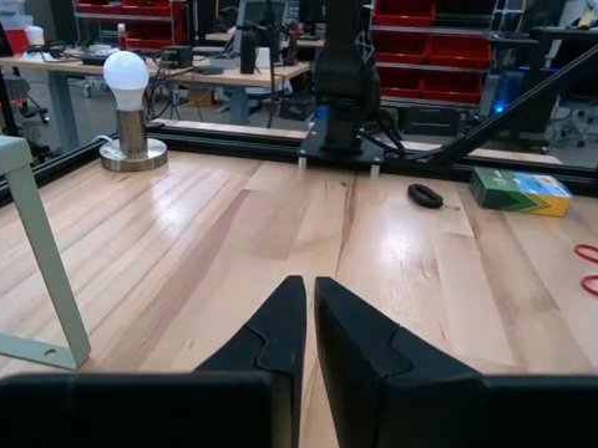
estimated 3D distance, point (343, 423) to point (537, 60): 391.2 cm
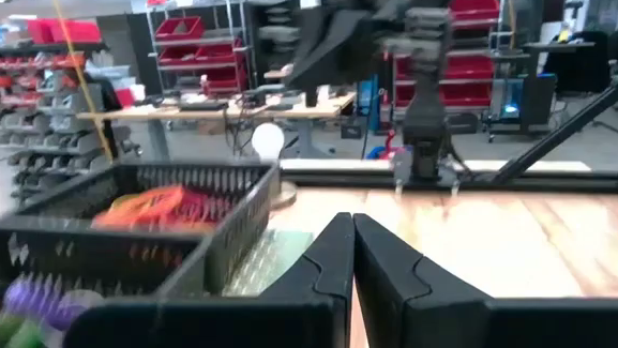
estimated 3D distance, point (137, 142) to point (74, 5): 275.1 cm
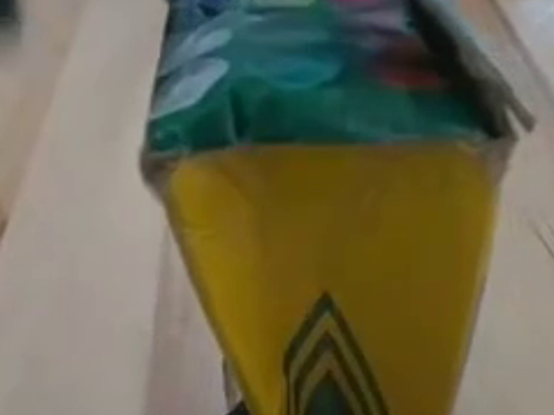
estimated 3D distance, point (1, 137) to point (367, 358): 22.0 cm
